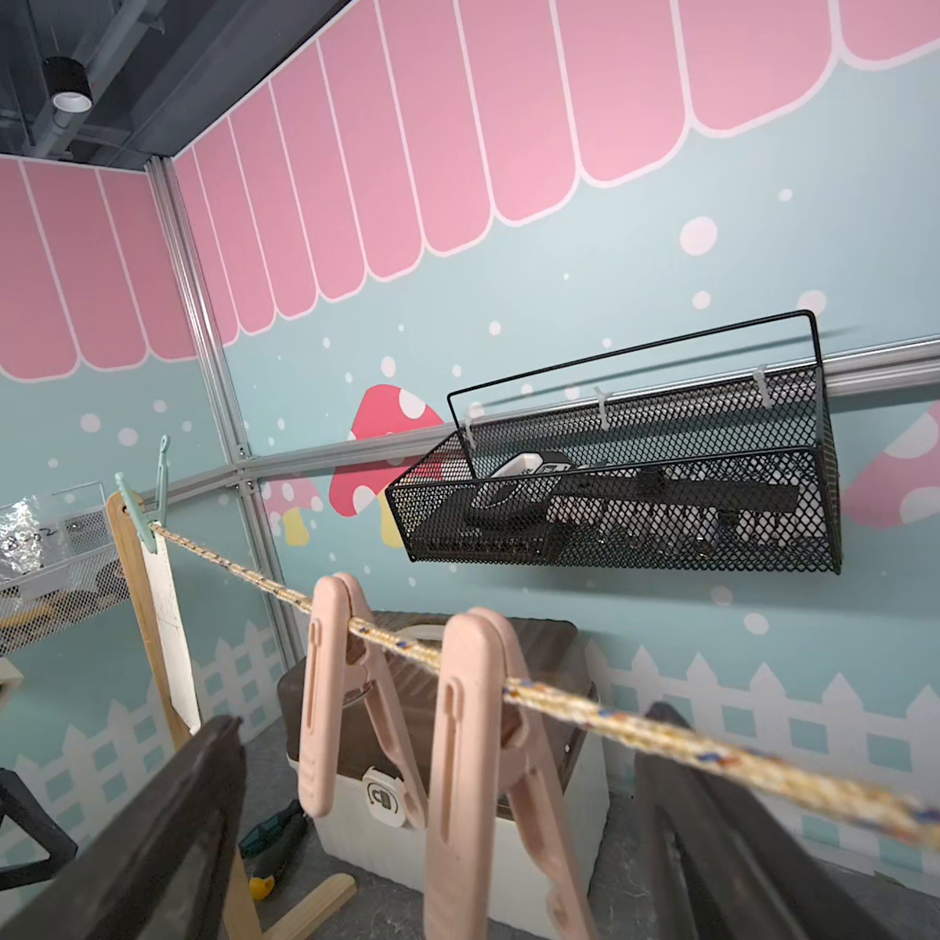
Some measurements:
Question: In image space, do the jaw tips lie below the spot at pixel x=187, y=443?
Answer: Yes.

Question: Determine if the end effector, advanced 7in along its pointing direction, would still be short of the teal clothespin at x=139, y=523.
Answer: Yes.

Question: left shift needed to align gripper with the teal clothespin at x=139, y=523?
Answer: Yes.

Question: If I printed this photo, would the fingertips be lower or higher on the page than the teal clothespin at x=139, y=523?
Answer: Lower.

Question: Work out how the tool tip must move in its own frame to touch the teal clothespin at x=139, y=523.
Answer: 8.4in left, 4.8in down and 10.0in forward.

